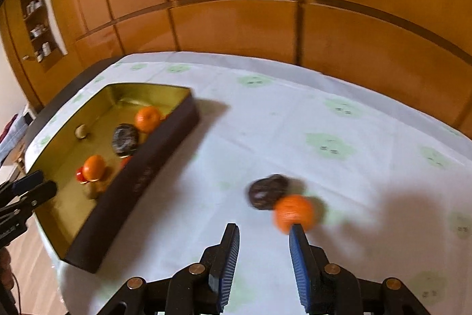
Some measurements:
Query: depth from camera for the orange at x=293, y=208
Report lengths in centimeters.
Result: approximately 18.7 cm
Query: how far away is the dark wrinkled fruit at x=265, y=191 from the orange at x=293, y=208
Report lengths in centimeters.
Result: approximately 3.2 cm
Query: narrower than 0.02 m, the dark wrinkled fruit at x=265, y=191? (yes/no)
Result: no
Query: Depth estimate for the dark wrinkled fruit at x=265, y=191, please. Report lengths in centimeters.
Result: approximately 19.9 cm
